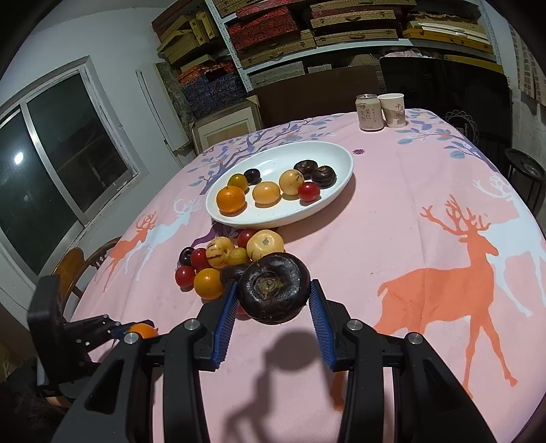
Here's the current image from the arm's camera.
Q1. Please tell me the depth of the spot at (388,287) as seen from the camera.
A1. 17.2 centimeters

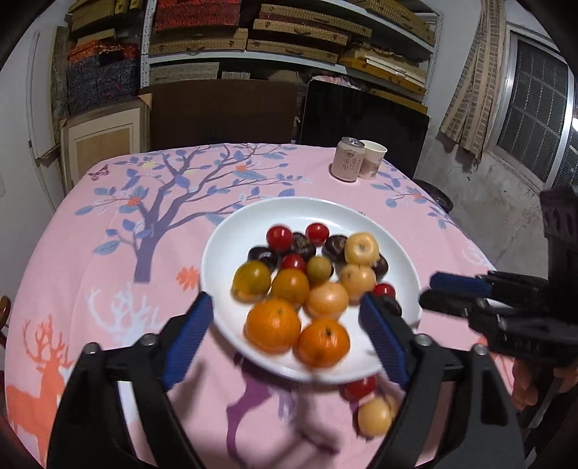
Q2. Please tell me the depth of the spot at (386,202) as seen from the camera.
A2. 44.0 centimeters

